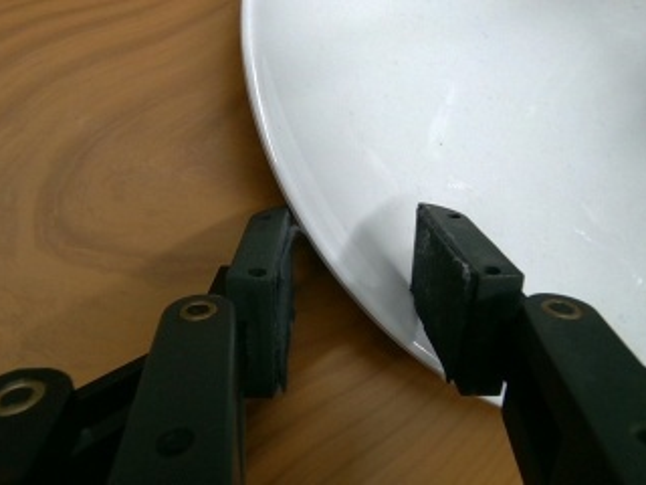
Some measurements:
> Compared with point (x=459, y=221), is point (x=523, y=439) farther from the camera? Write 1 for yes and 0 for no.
0
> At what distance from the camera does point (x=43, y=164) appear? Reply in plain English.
From the lens, point (x=43, y=164) is about 10.3 cm away.
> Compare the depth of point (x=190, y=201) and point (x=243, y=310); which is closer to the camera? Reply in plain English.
For point (x=190, y=201) versus point (x=243, y=310), closer to the camera is point (x=243, y=310).
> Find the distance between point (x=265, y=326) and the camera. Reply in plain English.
The scene depth at point (x=265, y=326) is 7.4 cm.
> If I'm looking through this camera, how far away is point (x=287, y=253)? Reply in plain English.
The scene depth at point (x=287, y=253) is 8.9 cm.
